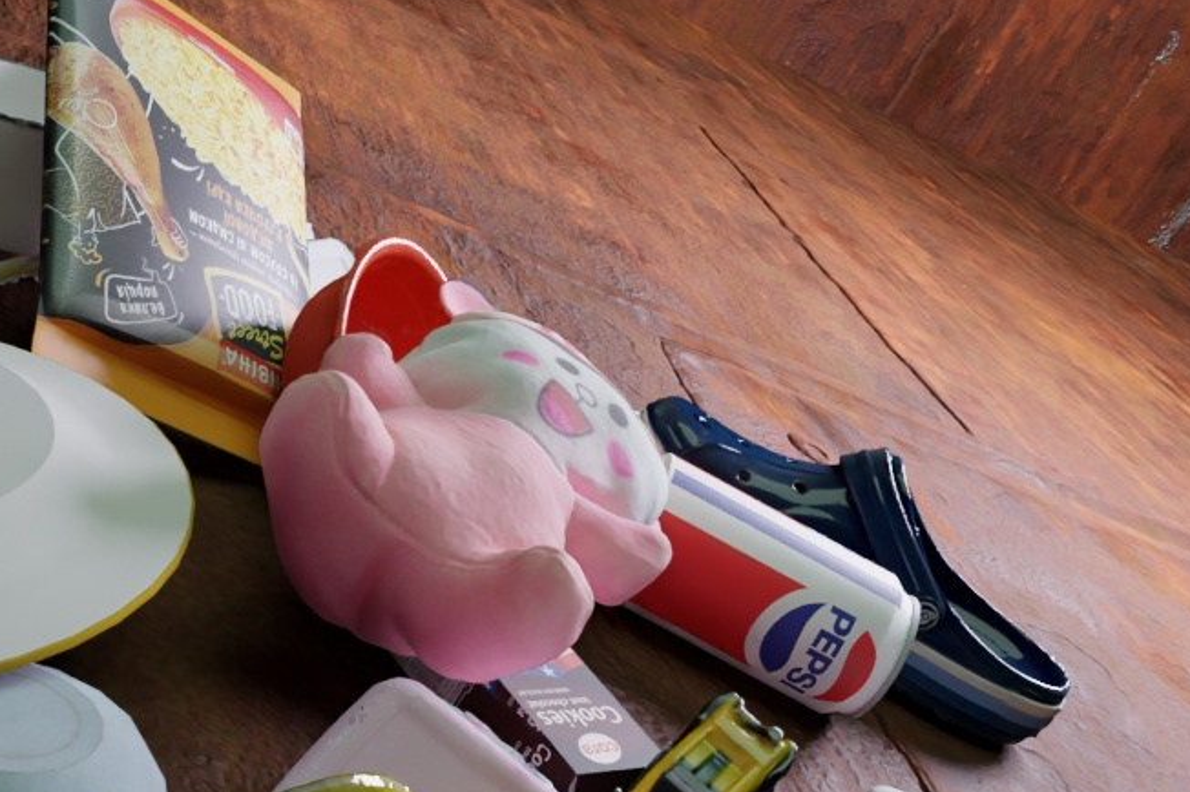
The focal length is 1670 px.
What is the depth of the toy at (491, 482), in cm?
61.7
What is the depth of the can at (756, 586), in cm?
74.5
